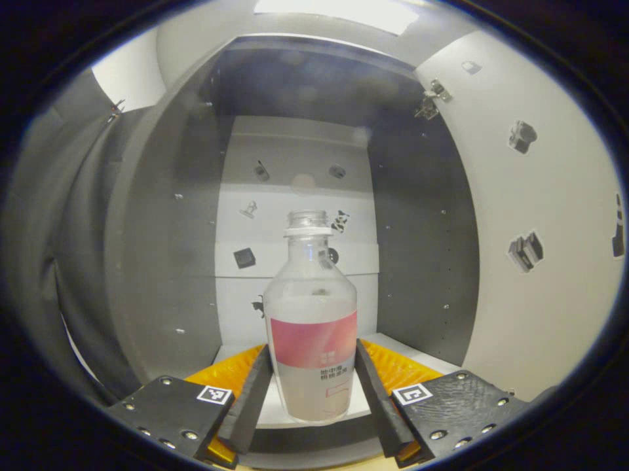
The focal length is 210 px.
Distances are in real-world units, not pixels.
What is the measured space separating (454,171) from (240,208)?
41.0cm

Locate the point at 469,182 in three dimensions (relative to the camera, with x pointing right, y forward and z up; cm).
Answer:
(21.5, 22.4, 8.5)

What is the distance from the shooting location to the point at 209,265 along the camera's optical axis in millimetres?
347

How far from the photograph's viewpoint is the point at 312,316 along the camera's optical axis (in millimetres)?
99

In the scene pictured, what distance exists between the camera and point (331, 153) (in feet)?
1.66

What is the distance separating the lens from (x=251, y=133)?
465 mm

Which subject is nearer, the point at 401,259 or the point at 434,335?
the point at 434,335

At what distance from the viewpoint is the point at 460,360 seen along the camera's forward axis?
0.664 feet

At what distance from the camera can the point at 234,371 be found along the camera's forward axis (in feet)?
0.29

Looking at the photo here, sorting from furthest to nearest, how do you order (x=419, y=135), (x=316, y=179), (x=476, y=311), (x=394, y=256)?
(x=316, y=179) > (x=394, y=256) > (x=419, y=135) > (x=476, y=311)

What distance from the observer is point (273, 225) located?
0.43m

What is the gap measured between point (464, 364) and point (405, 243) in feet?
0.92

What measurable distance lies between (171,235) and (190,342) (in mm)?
158

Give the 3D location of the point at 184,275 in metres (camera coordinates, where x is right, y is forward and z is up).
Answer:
(-0.163, 0.222, -0.057)

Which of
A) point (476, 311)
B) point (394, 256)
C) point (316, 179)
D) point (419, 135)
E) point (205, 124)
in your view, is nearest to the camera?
point (476, 311)

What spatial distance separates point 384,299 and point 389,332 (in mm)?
89

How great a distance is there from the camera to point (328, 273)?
11.5 cm

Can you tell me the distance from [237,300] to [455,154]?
19.22 inches

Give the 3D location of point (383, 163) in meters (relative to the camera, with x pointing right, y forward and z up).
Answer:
(0.166, 0.457, 0.196)

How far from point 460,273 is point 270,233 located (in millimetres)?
357

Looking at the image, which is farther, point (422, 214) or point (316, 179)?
point (316, 179)

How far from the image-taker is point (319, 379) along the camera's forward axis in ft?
0.32

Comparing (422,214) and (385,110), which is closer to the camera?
(422,214)
